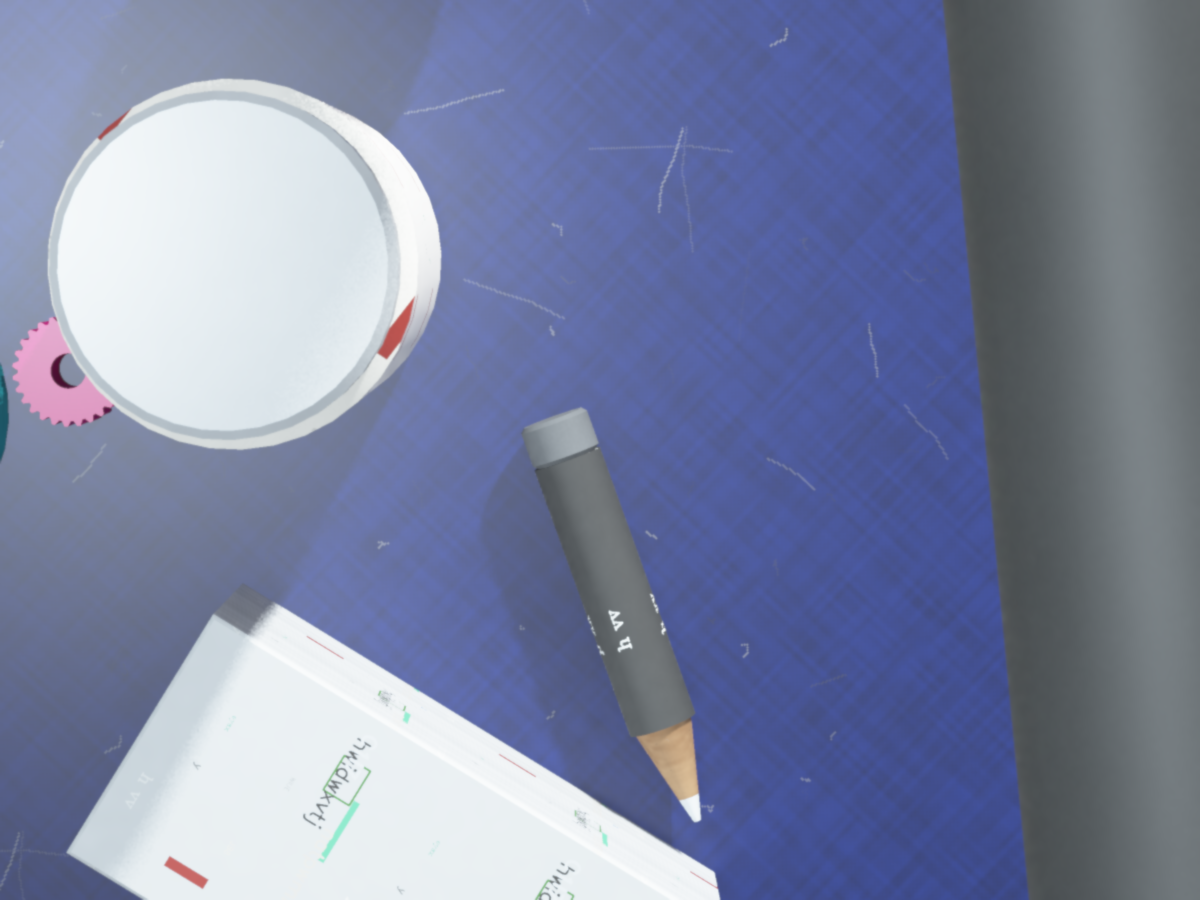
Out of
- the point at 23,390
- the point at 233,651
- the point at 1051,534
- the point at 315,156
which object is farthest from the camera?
the point at 23,390

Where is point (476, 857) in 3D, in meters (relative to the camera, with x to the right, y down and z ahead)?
(-0.027, 0.090, 0.767)

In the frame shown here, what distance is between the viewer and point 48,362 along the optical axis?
0.813 m

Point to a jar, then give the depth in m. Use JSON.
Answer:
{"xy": [241, 263], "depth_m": 0.685}

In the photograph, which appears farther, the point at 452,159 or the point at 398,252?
the point at 452,159

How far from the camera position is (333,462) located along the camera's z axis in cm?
82.9

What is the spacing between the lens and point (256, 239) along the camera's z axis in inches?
26.95

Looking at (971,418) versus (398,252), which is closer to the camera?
(398,252)

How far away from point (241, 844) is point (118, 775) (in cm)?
3.1

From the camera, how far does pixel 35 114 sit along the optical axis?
823mm

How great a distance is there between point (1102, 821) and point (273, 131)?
317 millimetres

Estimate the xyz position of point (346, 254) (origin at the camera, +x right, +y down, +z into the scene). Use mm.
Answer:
(-50, -39, 685)

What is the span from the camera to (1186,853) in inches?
16.03

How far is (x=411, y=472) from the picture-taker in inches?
32.66

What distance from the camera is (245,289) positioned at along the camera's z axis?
0.685 metres

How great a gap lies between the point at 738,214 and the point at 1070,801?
42.2 cm

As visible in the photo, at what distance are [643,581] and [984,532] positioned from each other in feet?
0.274

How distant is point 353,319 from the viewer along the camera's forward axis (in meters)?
0.686
